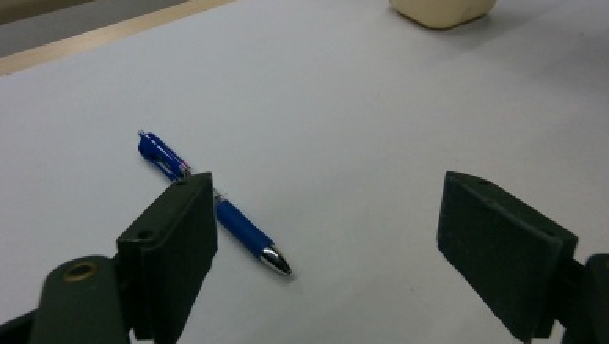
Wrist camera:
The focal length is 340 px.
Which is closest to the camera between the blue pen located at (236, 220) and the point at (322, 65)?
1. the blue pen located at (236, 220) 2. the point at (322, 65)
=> 1. the blue pen located at (236, 220)
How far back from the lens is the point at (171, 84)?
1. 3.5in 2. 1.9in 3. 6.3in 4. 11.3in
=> 4. 11.3in
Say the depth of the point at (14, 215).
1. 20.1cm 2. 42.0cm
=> 1. 20.1cm
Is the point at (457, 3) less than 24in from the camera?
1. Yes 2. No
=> 1. Yes
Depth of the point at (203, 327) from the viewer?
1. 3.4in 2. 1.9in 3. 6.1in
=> 3. 6.1in
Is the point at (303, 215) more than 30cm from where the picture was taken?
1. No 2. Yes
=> 1. No
